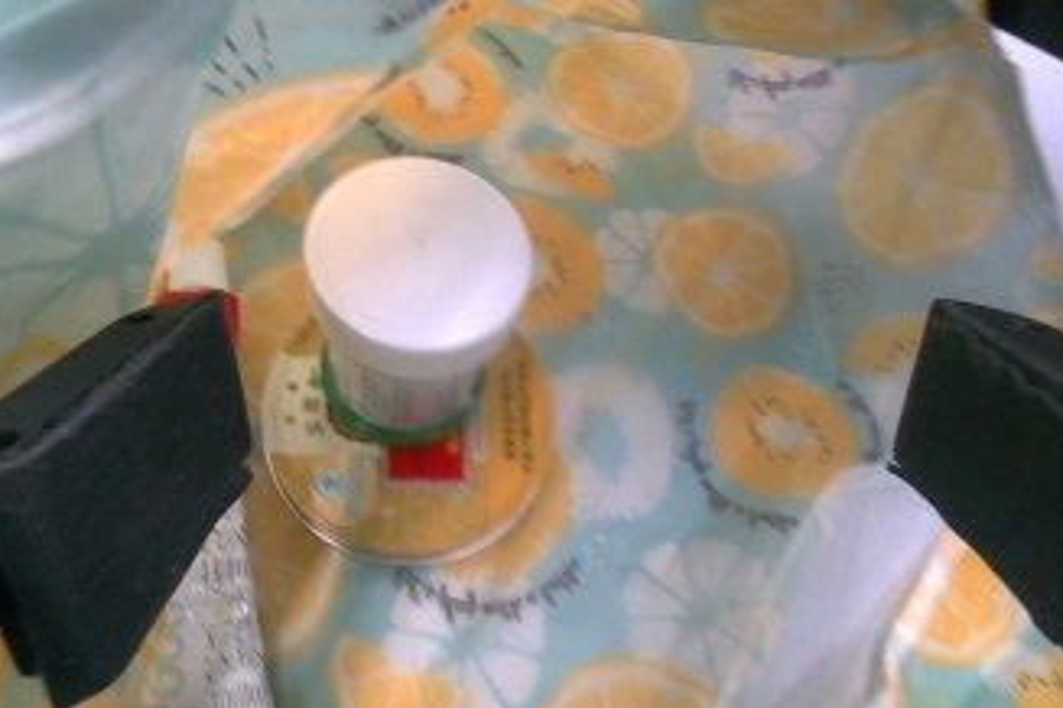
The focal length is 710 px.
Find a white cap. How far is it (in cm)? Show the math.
Pixel: (414, 241)
Edges: (402, 160), (438, 375)
Size in the image = √((438 − 402)² + (375 − 160)²) = 218 px
Real size ≈ 4.1 cm
Depth = focal length × real size ÷ size in the image = 710 × 4.1 ÷ 218 = 13.4 cm
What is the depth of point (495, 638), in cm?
17.5
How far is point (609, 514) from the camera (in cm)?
19.4
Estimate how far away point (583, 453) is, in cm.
19.9
